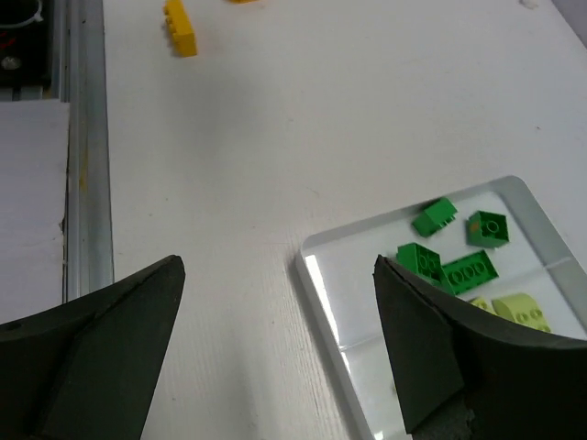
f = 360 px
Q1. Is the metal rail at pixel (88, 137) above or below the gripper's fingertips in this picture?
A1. above

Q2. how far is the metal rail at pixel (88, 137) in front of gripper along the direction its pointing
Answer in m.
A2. 0.239 m

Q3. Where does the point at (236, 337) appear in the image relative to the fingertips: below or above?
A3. below

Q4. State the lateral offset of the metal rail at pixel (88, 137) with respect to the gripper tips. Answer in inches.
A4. left by 8.7 in

